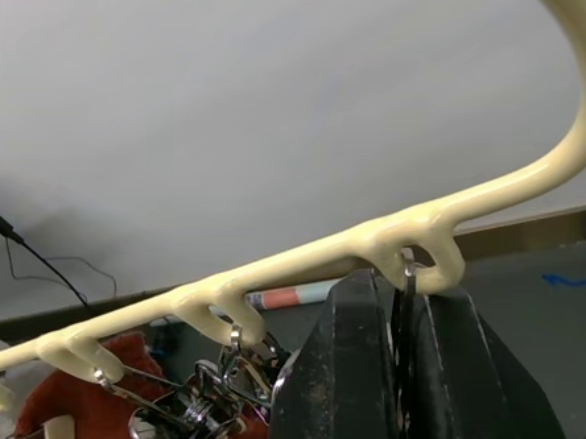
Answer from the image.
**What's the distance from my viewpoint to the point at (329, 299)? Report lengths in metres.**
0.085 m.

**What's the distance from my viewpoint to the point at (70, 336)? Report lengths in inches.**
4.5 in.

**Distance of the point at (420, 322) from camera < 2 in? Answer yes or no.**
No.

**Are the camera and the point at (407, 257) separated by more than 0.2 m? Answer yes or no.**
No.

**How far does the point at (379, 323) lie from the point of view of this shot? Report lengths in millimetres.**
77 mm.

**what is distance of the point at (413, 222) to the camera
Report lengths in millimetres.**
77 mm.

